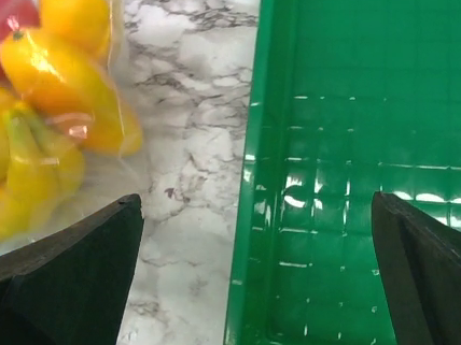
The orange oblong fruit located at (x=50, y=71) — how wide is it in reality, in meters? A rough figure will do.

~0.05 m

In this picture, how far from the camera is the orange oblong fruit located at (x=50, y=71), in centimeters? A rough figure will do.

~28 cm

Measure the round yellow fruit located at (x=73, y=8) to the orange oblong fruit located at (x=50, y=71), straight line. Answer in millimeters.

~55 mm

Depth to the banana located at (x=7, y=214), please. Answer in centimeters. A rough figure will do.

~29 cm

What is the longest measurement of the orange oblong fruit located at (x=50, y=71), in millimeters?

~120 mm

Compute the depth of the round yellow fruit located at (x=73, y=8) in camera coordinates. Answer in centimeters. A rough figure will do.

~30 cm

